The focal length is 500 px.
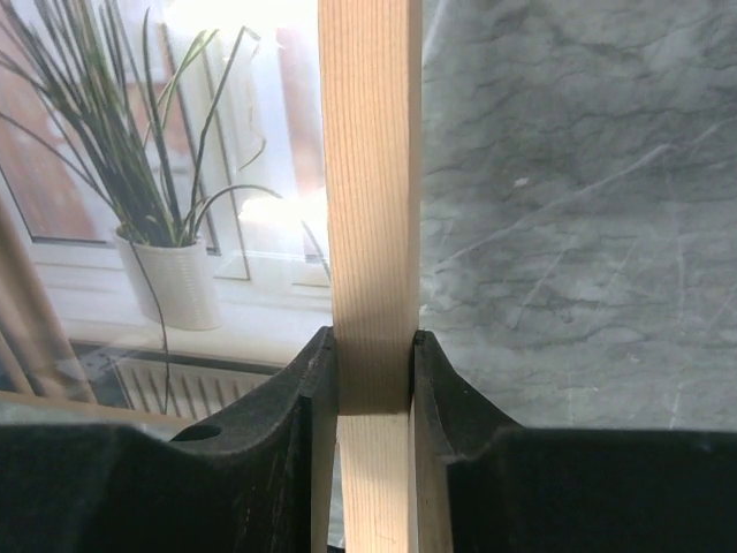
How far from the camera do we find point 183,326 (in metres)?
0.249

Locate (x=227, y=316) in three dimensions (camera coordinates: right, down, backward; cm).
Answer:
(-6.6, 1.9, -23.7)

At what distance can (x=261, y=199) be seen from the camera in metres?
0.200

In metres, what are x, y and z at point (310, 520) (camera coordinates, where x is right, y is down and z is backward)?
(-0.011, 0.045, -0.093)

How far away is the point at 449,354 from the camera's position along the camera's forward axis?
0.220 meters

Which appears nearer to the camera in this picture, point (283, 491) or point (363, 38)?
point (283, 491)

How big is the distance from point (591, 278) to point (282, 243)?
0.401 ft

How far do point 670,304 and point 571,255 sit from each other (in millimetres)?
42

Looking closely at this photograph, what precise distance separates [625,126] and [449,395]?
0.380ft

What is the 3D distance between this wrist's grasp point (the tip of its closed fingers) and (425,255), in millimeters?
59

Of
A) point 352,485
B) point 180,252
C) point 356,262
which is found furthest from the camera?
point 180,252

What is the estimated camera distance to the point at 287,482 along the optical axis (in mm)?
74

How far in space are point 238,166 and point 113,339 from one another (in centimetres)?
13.4

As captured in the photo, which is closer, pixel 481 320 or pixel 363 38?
pixel 363 38

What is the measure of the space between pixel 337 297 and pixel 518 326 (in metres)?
0.104

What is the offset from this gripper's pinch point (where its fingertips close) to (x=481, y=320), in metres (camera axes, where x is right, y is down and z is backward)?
(0.044, 0.000, -0.057)

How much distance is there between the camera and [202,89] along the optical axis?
182mm

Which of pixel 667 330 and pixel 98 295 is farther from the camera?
pixel 98 295

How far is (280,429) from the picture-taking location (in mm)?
74

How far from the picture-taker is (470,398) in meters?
0.091

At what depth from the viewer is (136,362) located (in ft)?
0.895

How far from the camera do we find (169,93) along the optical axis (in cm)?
18.6

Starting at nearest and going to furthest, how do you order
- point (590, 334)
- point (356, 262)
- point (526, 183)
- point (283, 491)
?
point (283, 491)
point (356, 262)
point (526, 183)
point (590, 334)

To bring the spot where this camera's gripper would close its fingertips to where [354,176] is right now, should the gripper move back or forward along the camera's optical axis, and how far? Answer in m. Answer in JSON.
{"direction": "back", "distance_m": 0.032}

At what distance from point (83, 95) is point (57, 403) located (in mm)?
205

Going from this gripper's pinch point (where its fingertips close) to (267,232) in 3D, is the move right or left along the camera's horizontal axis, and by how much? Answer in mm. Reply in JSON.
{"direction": "left", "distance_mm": 44}

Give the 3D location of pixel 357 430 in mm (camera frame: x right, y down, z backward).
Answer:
(-3, 43, -141)
